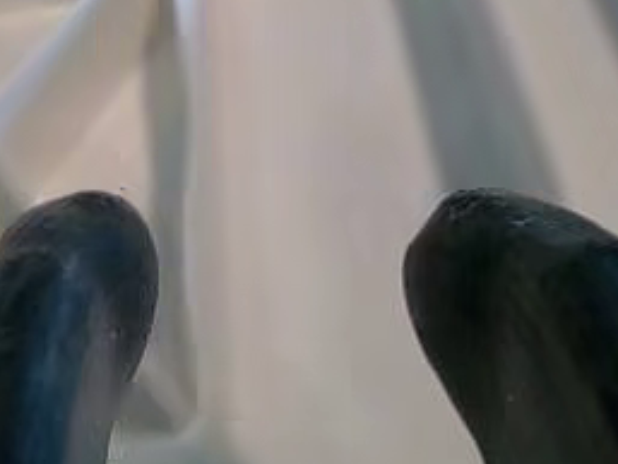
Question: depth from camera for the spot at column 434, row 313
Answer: I'd say 100mm.

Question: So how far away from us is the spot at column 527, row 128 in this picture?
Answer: Looks like 156mm.

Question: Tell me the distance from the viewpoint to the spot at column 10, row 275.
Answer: I'd estimate 75mm.

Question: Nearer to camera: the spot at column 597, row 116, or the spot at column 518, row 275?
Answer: Pretty sure it's the spot at column 518, row 275.

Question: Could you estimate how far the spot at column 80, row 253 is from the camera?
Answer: 80mm.

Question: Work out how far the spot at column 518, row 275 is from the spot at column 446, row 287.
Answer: Roughly 16mm in a straight line.

